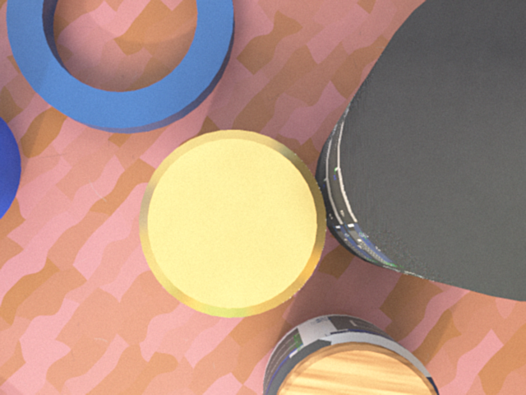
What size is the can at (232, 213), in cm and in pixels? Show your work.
Actual span ≈ 7.3 cm
Edges: (232, 130), (232, 317)
Span in the image = 317 - 130 = 187 px
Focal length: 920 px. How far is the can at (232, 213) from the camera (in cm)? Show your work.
Depth = focal length * actual span / span in the image = 920 * 7.3 / 187 = 35.9 cm
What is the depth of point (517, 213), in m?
0.203
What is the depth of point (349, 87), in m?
0.471
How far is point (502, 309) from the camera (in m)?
0.467
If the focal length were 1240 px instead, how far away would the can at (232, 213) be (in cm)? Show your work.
Depth = focal length * actual span / span in the image = 1240 * 7.3 / 187 = 48.4 cm
